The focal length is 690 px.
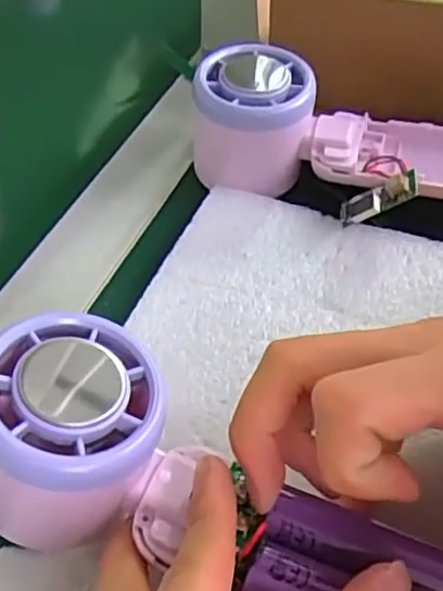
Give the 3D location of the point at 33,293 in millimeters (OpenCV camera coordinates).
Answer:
(-84, -1, 301)

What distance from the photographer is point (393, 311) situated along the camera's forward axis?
0.29m

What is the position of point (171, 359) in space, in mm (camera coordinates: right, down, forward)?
(-20, 25, 269)

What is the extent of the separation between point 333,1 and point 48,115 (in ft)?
2.30

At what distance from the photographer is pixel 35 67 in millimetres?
890

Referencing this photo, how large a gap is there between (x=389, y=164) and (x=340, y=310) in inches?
2.97

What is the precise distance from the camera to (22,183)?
1.04 meters

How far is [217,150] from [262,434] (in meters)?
0.19

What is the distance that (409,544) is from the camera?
0.20 m

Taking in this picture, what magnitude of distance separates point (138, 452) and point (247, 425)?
32 millimetres

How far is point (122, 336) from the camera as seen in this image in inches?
8.31

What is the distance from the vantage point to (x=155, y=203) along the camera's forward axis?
33.9 centimetres

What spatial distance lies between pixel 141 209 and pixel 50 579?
18.4 centimetres

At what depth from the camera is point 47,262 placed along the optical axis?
1.031ft

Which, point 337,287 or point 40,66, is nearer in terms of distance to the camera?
point 337,287

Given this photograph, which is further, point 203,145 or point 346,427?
point 203,145

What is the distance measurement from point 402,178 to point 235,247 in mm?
77

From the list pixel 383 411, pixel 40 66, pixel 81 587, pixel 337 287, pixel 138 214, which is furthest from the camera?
pixel 40 66

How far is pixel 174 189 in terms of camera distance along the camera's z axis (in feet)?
1.12

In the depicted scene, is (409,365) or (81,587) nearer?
(409,365)

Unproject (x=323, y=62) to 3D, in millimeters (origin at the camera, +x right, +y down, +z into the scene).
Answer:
(53, -123, 368)

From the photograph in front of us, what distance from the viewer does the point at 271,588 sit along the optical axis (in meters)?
0.19

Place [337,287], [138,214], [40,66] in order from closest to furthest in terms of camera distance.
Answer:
[337,287] → [138,214] → [40,66]
